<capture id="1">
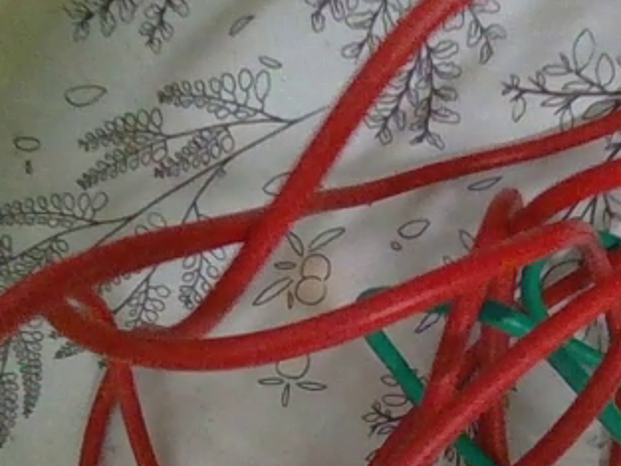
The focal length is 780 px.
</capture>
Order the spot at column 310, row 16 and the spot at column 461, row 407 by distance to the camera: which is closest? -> spot at column 461, row 407
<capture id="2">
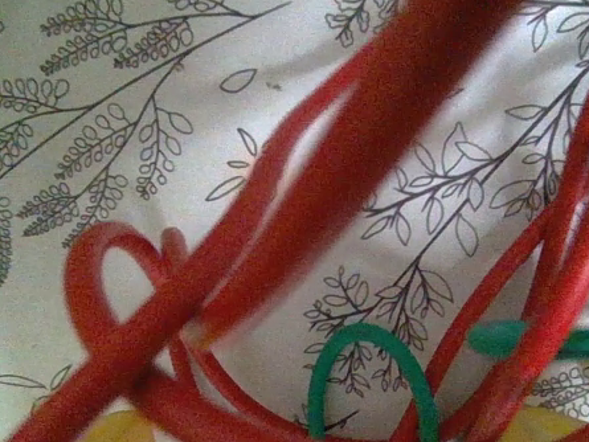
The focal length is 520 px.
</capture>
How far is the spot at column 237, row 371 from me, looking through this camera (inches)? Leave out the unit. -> 3.8
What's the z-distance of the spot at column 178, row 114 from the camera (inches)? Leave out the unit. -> 3.6
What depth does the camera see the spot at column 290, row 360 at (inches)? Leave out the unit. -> 3.7
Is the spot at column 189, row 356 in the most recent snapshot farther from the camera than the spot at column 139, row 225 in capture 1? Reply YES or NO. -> NO
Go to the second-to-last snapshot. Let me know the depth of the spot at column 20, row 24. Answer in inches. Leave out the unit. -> 5.2
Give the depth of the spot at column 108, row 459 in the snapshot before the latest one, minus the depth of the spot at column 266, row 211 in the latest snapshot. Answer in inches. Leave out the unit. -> 2.0
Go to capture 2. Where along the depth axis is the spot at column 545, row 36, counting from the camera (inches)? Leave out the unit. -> 3.2
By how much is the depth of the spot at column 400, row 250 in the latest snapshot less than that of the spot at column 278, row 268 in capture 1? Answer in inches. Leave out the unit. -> 1.8
